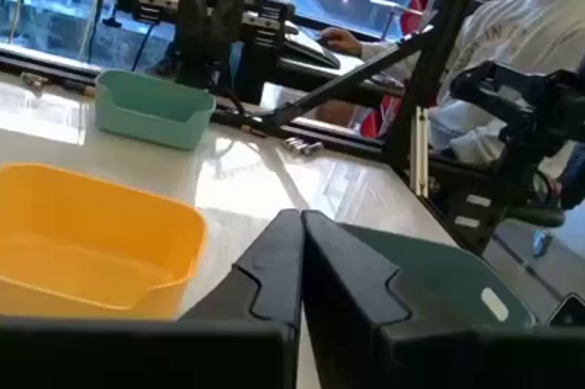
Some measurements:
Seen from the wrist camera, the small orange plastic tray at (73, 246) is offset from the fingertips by 14 cm left.
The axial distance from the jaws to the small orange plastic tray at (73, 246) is 21 cm.
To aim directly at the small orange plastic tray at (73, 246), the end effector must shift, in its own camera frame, down.
